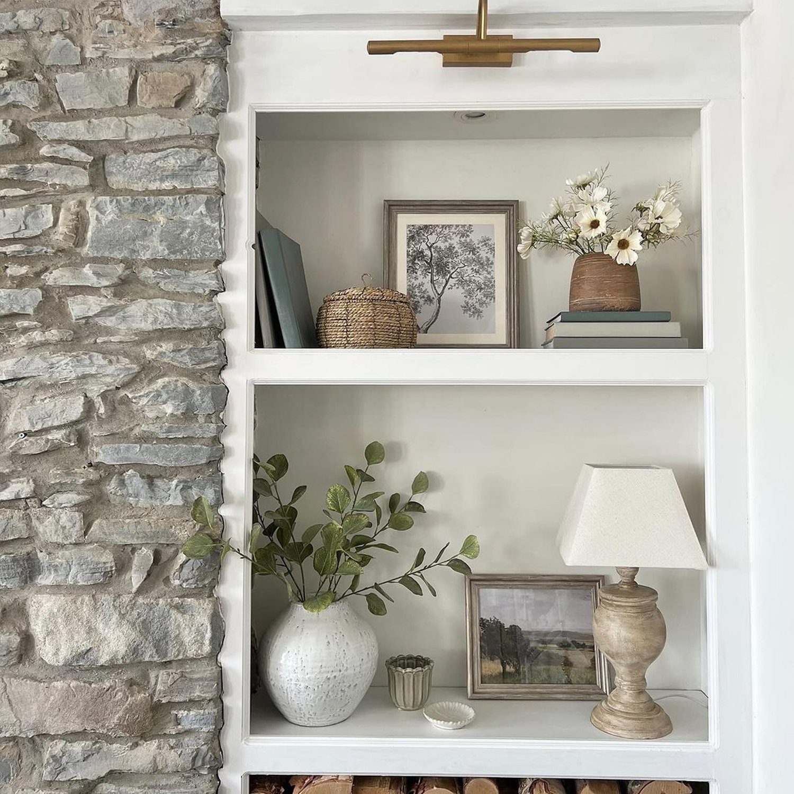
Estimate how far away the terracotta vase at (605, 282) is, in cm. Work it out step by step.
Edge pixels: (570, 282), (639, 282)
Physical span ≈ 15.0 cm
Span in pixels = 639 - 570 = 69 px
Focal length ≈ 730 px
Depth = focal length × physical span / span in pixels = 730 × 15.0 / 69 = 158.7 cm
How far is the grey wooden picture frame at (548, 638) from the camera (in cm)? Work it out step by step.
Edge pixels: (466, 667), (612, 668)
Physical span ≈ 33.6 cm
Span in pixels = √((612 - 466)² + (668 - 667)²) = 146 px
Depth = focal length × physical span / span in pixels = 730 × 33.6 / 146 = 168.0 cm
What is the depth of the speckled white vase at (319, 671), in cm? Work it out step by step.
Edge pixels: (329, 605), (329, 726)
Physical span ≈ 24.6 cm
Span in pixels = 726 - 605 = 121 px
Depth = focal length × physical span / span in pixels = 730 × 24.6 / 121 = 148.4 cm
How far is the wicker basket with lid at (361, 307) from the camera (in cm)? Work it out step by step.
Edge pixels: (315, 323), (417, 323)
Physical span ≈ 21.5 cm
Span in pixels = 417 - 315 = 102 px
Depth = focal length × physical span / span in pixels = 730 × 21.5 / 102 = 153.9 cm
